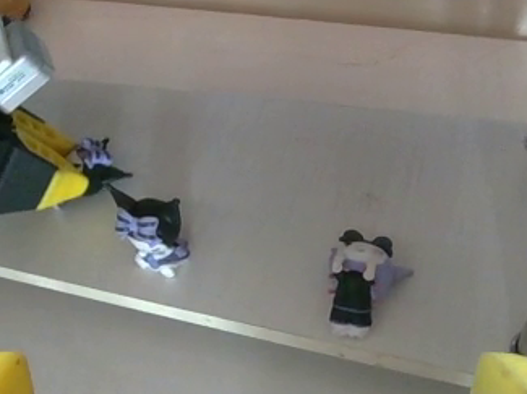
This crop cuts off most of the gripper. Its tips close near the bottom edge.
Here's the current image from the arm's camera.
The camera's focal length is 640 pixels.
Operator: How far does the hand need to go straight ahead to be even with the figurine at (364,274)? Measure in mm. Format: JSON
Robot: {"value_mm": 214}
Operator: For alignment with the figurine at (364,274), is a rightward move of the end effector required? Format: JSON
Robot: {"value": true}
